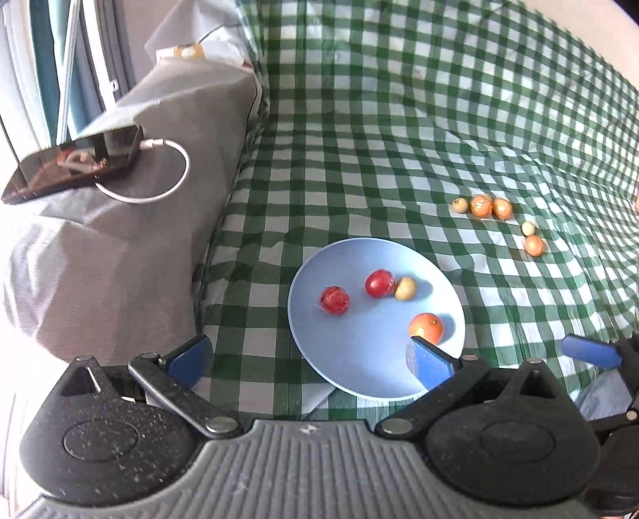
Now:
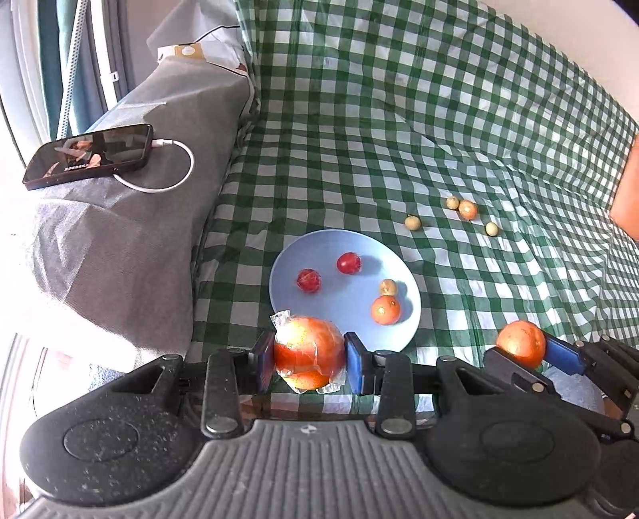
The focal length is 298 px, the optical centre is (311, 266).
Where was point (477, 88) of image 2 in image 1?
[497, 78]
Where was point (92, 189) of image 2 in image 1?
[71, 202]
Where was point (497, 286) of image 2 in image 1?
[540, 292]
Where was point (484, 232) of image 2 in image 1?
[520, 232]
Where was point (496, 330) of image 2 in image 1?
[543, 343]
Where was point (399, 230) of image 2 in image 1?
[433, 235]
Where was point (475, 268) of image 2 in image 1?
[516, 273]
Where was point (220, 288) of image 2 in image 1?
[230, 312]
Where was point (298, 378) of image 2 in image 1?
hidden
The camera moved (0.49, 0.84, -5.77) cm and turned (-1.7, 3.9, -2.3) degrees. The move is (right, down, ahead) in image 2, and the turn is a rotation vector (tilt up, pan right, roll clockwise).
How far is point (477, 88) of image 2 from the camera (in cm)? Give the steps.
Same point in image 1: (497, 78)
Lens distortion: too large to triangulate
Depth ≈ 57.6 cm
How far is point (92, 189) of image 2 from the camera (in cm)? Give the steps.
Same point in image 1: (71, 202)
Lens distortion: too large to triangulate
Depth ≈ 22.4 cm
